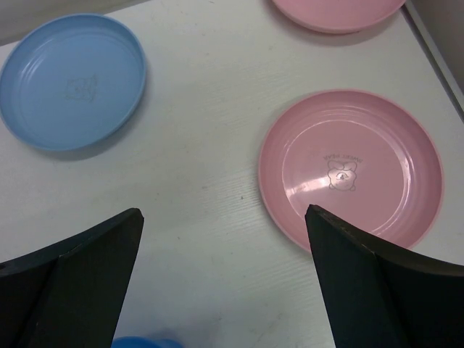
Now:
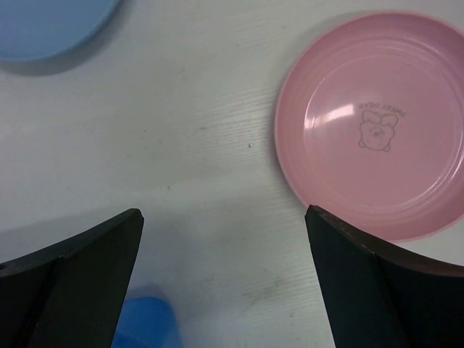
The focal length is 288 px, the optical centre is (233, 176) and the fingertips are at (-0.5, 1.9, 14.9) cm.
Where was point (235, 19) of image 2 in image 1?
[223, 107]
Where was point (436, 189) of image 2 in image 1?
[398, 217]
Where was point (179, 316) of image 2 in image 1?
out of view
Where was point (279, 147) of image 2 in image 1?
[264, 194]
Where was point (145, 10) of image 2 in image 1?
[156, 108]
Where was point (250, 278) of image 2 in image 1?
[255, 314]
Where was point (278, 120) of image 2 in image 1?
[261, 173]
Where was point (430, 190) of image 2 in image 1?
[393, 218]
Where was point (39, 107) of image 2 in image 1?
[75, 183]
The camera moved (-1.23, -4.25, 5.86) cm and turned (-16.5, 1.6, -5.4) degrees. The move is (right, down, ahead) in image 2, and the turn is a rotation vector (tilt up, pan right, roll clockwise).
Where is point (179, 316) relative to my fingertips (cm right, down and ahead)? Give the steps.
In image 1: out of view, so can't triangulate
Depth ≈ 27.6 cm
Right of the camera ≈ -5.2 cm
Down from the camera ≈ 13.6 cm
Offset = (right, down, depth) - fingertips = (-5.2, 13.6, 27.6) - (-0.5, 1.9, 14.9) = (-4.7, 11.7, 12.7) cm
Between the fingers? no
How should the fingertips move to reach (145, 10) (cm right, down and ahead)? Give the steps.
In image 1: (156, 108)
Lens distortion: small
With the camera's turn undone = (156, 108) rotated by (16.5, -1.6, 5.4) degrees = (149, 1)
Shift in y = 1 - 10 = -9 px, too small to triangulate
Depth ≈ 26.9 cm
Right of the camera ≈ -8.4 cm
Down from the camera ≈ -15.7 cm
Offset = (right, down, depth) - fingertips = (-8.4, -15.7, 26.9) - (-0.5, 1.9, 14.9) = (-7.9, -17.6, 12.0) cm
Between the fingers? no
